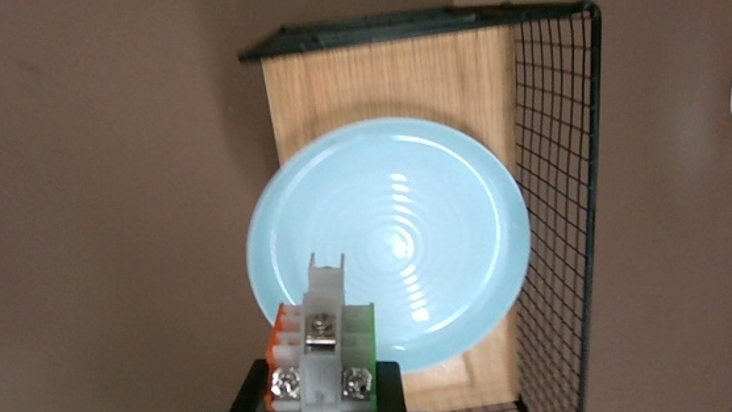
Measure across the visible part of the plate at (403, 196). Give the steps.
True size ≈ 18.4 cm
Opposite edges: (266, 189), (520, 284)
Size in the image = √((520 − 266)² + (284 − 189)²) = 271 px
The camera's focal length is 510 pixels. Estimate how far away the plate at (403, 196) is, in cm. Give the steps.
Depth = focal length × true size ÷ size in the image = 510 × 18.4 ÷ 271 = 34.6 cm
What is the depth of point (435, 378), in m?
0.397
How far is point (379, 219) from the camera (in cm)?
34.1
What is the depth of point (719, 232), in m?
0.548
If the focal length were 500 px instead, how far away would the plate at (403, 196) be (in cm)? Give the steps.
Depth = focal length × true size ÷ size in the image = 500 × 18.4 ÷ 271 = 33.9 cm
